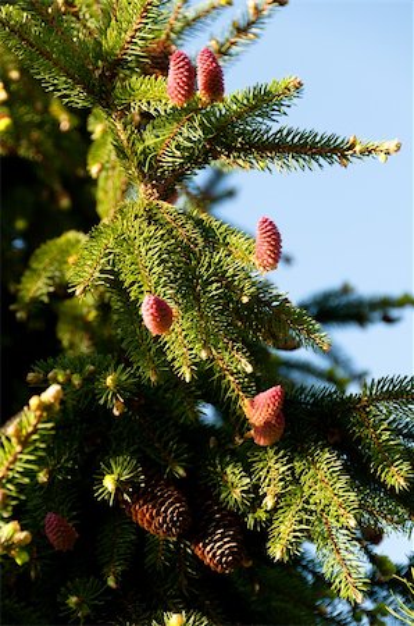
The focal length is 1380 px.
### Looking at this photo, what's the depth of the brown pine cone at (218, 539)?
Depth: 1.22 m.

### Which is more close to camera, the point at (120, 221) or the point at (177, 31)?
the point at (120, 221)

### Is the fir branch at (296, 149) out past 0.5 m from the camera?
Yes

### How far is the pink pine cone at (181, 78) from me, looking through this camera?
Around 1.18 m.

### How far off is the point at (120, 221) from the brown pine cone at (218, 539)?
My estimate is 0.29 m.

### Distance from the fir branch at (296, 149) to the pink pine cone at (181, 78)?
It comes to 0.12 m.

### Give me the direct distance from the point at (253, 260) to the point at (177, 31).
Looks like 0.35 m.

